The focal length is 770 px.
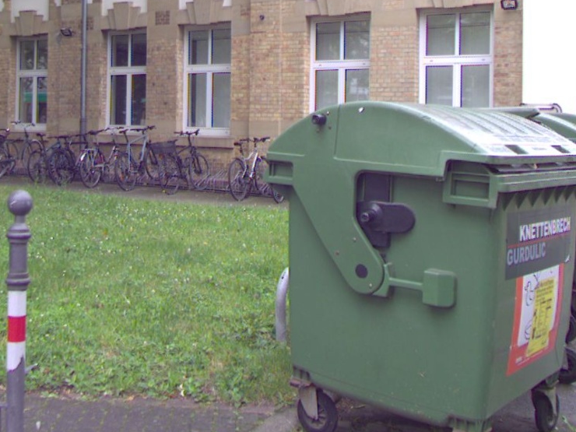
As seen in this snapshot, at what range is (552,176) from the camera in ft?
10.9

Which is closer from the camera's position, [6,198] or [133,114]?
[6,198]

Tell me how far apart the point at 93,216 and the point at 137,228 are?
0.99 metres

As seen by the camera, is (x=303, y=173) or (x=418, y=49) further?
(x=418, y=49)

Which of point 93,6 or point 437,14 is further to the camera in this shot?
point 93,6

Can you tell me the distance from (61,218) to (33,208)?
2.51 ft

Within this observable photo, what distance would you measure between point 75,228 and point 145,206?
2258mm

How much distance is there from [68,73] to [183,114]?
3.12m

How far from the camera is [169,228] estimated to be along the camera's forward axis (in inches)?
324

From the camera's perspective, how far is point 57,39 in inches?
680

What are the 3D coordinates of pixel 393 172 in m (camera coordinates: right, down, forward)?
(0.40, -0.17, 3.12)

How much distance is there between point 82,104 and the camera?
1689 centimetres

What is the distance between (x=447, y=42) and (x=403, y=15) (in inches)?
40.6

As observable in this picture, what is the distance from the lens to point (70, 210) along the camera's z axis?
9.30 metres

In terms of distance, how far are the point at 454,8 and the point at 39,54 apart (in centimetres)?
1117

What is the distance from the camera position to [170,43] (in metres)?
16.0

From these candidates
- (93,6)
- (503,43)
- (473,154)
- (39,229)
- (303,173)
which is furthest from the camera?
(93,6)

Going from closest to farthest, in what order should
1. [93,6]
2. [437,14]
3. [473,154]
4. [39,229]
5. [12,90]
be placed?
[473,154] → [39,229] → [437,14] → [93,6] → [12,90]

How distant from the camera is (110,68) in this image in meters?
17.0

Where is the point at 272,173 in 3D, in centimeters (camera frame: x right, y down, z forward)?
(-8, -18, 351)

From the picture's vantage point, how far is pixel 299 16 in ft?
48.4

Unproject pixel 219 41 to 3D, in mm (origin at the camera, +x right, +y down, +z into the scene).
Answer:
(-1438, -3586, 16359)

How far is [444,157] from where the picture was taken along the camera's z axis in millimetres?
3040
